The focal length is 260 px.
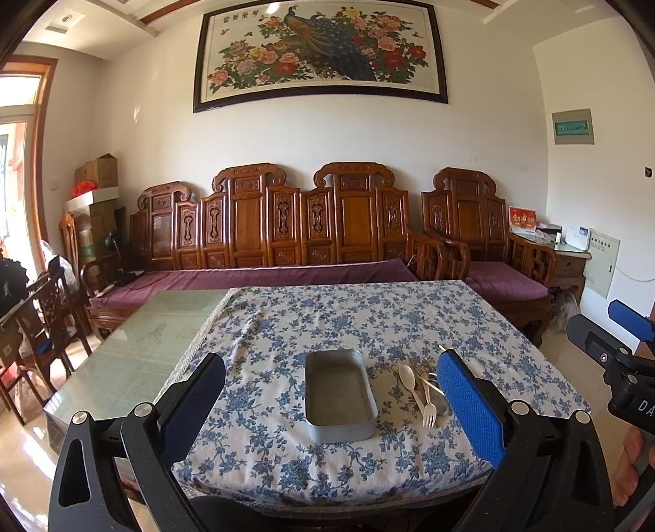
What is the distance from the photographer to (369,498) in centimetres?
28.8

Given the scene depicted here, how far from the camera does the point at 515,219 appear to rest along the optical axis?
1.615 m

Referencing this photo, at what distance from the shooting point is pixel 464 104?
4.827ft

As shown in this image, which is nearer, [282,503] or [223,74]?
[282,503]

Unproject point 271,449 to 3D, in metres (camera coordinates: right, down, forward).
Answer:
(-0.098, 0.311, 0.361)

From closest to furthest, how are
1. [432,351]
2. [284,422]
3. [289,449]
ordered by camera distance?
[289,449]
[284,422]
[432,351]

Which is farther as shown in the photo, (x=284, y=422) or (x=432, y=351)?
(x=432, y=351)

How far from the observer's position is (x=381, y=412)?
17.28 inches

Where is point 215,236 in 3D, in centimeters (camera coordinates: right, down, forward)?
(-76.7, -20.7, 167.5)

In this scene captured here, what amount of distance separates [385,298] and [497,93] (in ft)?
6.408

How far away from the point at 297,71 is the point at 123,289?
1843 millimetres

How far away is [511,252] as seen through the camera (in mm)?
1564

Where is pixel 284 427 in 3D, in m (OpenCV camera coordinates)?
(-0.080, 0.294, 0.409)

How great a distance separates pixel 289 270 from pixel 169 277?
823 mm

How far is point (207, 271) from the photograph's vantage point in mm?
1595

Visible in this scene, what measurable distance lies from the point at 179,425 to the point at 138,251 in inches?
85.15

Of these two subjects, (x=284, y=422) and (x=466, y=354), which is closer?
(x=284, y=422)

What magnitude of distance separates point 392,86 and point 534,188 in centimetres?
140.1

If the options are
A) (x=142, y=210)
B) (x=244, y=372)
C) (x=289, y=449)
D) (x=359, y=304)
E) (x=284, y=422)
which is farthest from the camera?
(x=142, y=210)

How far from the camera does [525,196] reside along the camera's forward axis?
1636 millimetres

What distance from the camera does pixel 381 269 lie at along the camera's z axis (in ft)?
4.964

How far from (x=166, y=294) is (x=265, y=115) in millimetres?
1298

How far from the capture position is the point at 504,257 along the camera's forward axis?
1618 millimetres
